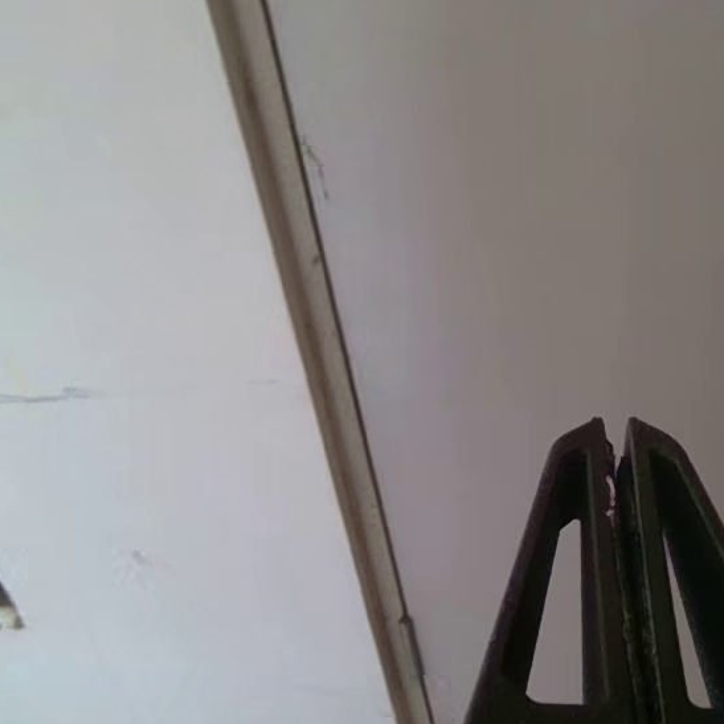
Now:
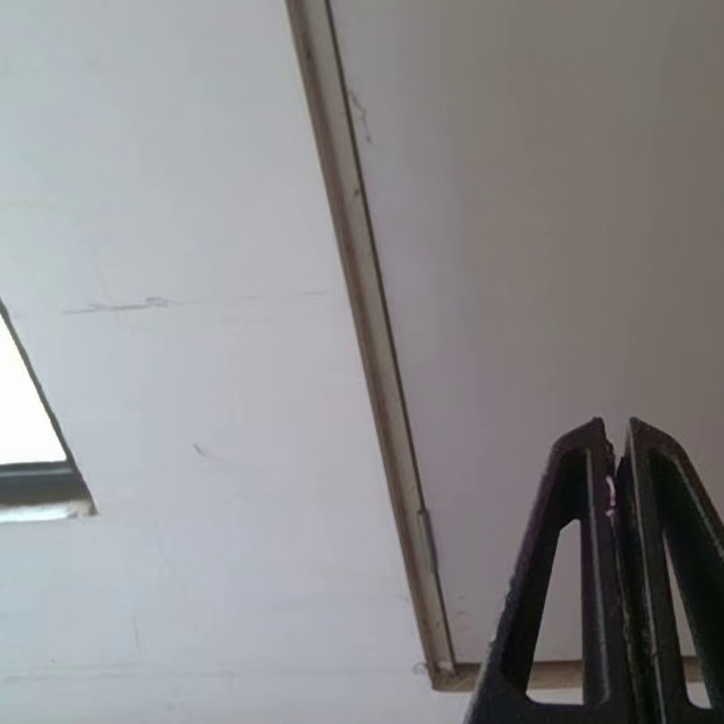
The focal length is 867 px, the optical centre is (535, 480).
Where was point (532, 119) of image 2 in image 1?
[530, 174]
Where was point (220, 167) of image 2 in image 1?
[143, 236]
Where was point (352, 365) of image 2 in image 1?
[315, 464]
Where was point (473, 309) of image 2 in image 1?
[459, 395]
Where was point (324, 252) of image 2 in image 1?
[277, 334]
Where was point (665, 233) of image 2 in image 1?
[692, 307]
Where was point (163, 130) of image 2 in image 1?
[70, 192]
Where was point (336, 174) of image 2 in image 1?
[289, 240]
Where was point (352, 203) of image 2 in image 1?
[310, 274]
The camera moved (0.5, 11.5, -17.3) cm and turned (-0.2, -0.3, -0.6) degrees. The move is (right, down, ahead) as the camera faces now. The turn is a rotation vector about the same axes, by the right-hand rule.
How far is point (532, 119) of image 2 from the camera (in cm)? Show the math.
Same point in image 1: (530, 174)
Lens distortion: small
With the camera's turn undone = (530, 174) rotated by (0.2, 0.3, 0.6) degrees = (538, 171)
Disparity in y = 171 - 119 = 52 px
Pixels from centre = 171 - 480 = -309 px
Depth = (focal length * move down - pixels from centre * move ahead) / disparity = (867 * 11.5 - (-309) * (-17.3)) / 52 = (9970.5 - 5345.7) / 52 = 4624.8 / 52 = 88.9 cm
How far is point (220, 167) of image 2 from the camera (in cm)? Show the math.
Same point in image 1: (143, 236)
Lens distortion: small
With the camera's turn undone = (143, 236) rotated by (0.2, 0.3, 0.6) degrees = (151, 229)
Disparity in x = 151 - 220 = -69 px
Pixels from centre = 151 - 535 = -384 px
Depth = (focal length * move right - pixels from centre * move ahead) / disparity = (867 * 0.5 - (-384) * (-17.3)) / (-69) = (433.5 - 6643.2) / (-69) = -6209.7 / (-69) = 90.0 cm
